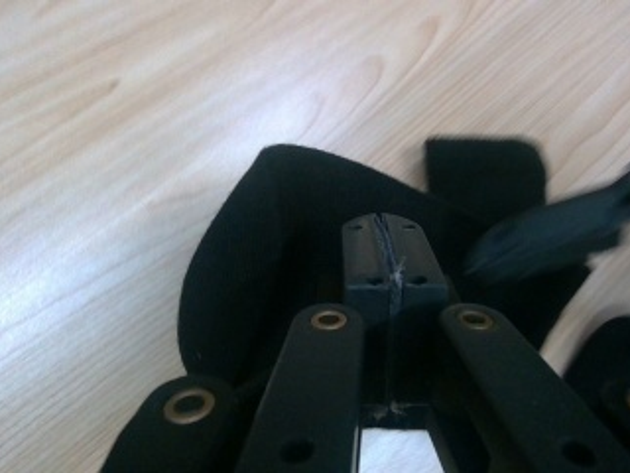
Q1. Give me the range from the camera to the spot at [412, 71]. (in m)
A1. 0.23 m

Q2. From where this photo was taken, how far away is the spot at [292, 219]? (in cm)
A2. 19 cm

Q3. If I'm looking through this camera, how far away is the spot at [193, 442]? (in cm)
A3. 5 cm

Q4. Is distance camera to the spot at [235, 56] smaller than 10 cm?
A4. no

